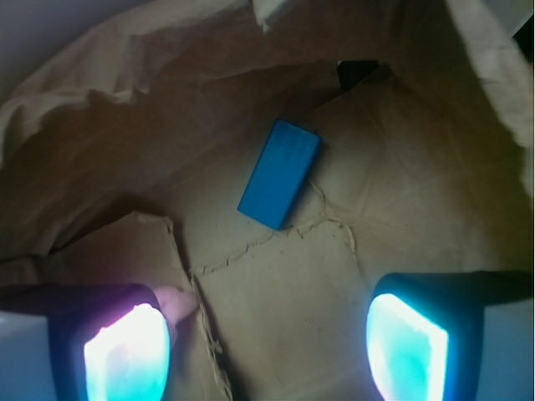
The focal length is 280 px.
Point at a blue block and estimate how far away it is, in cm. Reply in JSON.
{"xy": [280, 175], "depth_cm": 17.8}
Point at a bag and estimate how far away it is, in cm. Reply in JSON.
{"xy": [401, 167], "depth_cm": 18.1}
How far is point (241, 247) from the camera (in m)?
0.188
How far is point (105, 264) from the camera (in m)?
0.190
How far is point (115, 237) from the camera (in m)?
0.190
